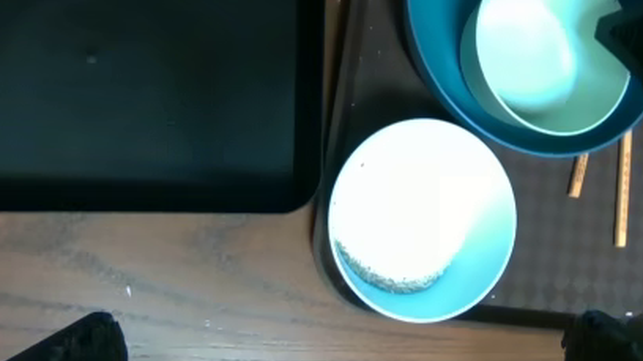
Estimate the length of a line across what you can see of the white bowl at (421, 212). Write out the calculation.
Physical span ≈ 12.1 cm
Edge pixels: (422, 119), (422, 322)
Span in the image = 322 - 119 = 203 px
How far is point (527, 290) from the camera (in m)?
0.367
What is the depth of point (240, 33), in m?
0.327
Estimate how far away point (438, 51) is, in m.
0.349
